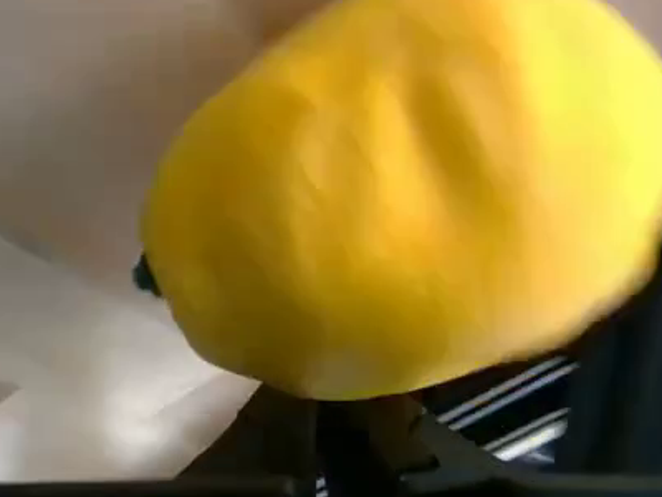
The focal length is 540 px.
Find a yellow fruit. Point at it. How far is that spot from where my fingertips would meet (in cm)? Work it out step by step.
Where the fingertips would meet: pixel (326, 370), depth ≈ 10.9 cm
Yellow fruit: pixel (431, 183), depth ≈ 6.7 cm
Ahead = object depth - fingertip depth = 6.7 - 10.9 = -4.2 cm
Right of the fingertips ≈ 0.9 cm
Down from the fingertips ≈ -3.0 cm
Straight-line distance = √(ahead² + right² + down²) = √((-4.2)² + 0.9² + (-3.0)²) = 5.2 cm
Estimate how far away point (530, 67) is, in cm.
6.3
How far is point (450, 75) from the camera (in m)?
0.064
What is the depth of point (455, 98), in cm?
6.4
